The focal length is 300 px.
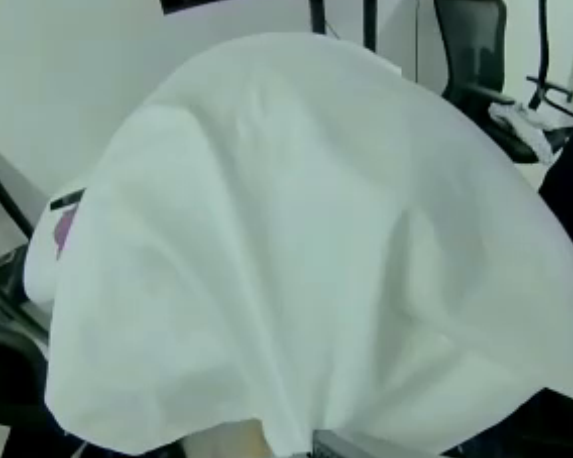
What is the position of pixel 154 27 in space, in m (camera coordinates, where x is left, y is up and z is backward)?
(0.491, 0.765, -1.034)

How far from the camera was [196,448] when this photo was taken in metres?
0.748

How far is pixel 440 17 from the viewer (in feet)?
3.681

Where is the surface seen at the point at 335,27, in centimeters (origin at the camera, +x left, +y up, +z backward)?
(-20.0, 89.6, -125.1)

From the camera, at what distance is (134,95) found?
1147mm

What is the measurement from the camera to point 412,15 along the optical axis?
1.277 metres

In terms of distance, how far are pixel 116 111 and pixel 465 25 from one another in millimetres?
1546

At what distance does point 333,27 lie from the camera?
4.099 ft

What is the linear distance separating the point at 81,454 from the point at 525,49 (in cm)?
256.7

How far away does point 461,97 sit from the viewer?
1297mm

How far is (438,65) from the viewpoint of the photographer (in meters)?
1.465

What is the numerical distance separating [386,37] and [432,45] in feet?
0.926

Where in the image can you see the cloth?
(305, 249)

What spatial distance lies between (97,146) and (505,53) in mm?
2021

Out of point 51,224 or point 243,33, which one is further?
point 243,33

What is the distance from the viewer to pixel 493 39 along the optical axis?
4.161 ft
